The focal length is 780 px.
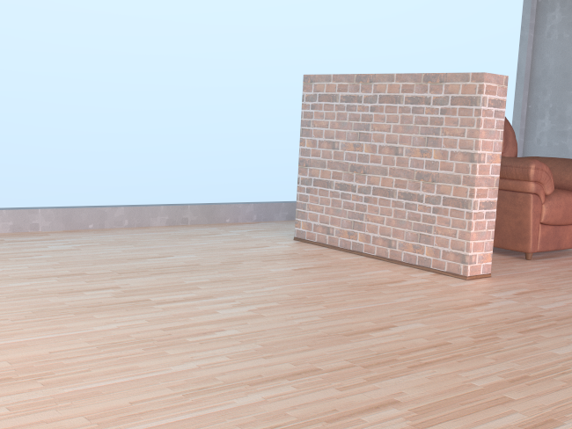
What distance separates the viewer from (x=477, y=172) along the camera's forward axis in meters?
3.92

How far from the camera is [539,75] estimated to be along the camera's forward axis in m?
7.74

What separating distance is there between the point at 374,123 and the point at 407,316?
1628mm

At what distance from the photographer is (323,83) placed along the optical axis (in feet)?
15.8

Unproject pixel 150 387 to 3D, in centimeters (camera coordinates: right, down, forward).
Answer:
(-37, 48, 217)

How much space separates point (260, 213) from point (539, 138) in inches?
134

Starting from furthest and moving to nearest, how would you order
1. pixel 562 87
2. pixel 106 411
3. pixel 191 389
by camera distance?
pixel 562 87 → pixel 191 389 → pixel 106 411

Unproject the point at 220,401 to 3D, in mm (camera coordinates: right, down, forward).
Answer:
(-174, 498, 2080)

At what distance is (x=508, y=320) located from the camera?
3.14 m

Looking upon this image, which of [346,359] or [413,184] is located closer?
[346,359]

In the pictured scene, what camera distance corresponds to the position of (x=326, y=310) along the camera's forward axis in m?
3.16

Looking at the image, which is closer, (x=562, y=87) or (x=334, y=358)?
(x=334, y=358)

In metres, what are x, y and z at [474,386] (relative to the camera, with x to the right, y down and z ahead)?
(0.56, 0.51, 2.29)

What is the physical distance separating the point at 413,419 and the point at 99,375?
896 mm

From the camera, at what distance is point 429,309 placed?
129 inches

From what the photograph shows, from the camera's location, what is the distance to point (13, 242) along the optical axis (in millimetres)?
4423

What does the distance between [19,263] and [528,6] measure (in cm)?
584

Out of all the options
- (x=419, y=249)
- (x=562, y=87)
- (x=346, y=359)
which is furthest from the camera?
(x=562, y=87)

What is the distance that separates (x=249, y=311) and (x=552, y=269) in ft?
7.11

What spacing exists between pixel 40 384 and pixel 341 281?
1878 millimetres

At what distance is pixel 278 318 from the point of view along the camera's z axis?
2.99 m

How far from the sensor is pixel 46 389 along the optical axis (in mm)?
2114

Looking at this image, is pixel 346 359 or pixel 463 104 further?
pixel 463 104
